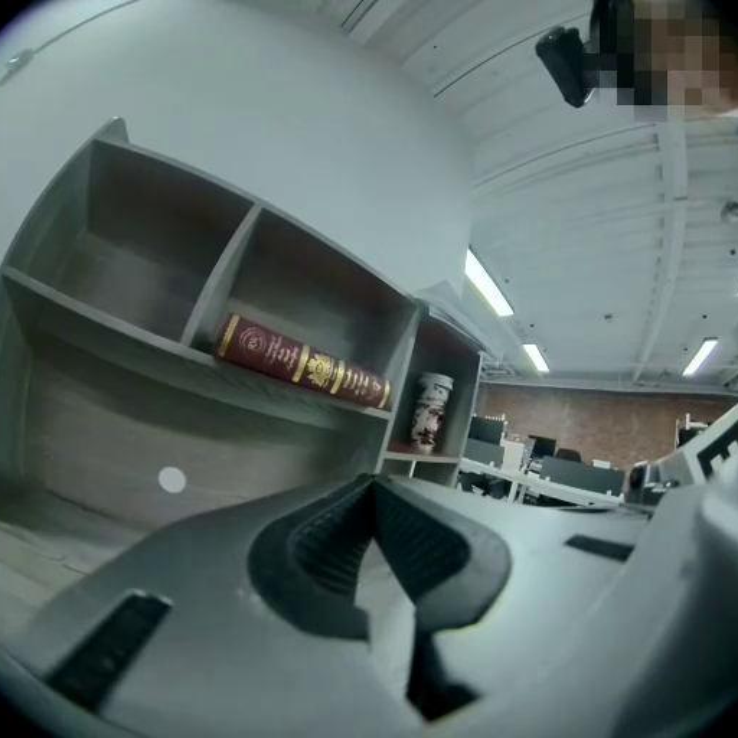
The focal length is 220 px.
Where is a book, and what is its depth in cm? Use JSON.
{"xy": [247, 345], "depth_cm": 18.6}
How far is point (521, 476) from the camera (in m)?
1.640
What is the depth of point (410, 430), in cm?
56.5
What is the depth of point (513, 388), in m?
5.008
